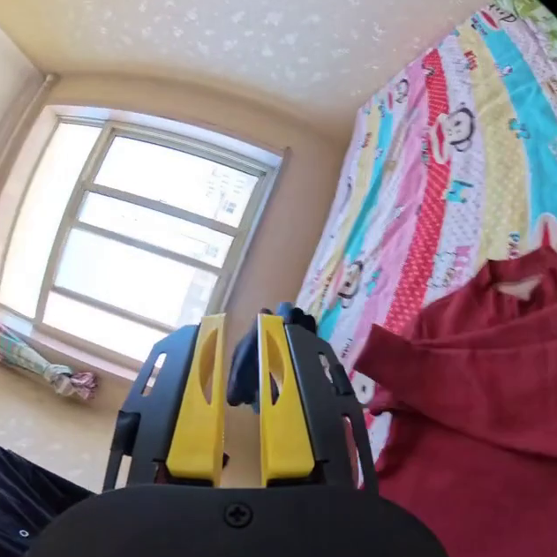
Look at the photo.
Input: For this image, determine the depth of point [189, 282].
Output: 1475 mm.
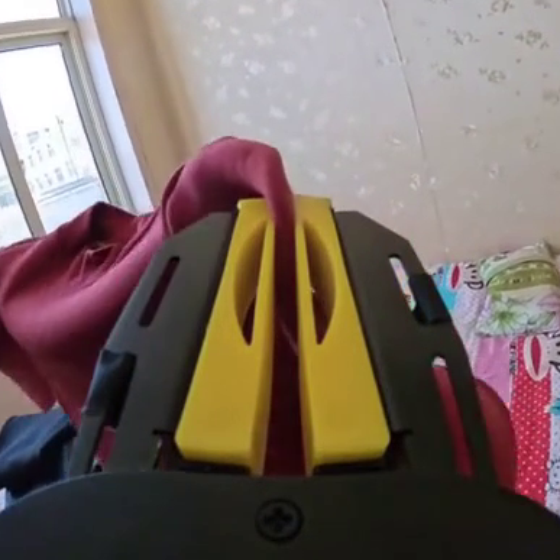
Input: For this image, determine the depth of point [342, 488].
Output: 54 mm.
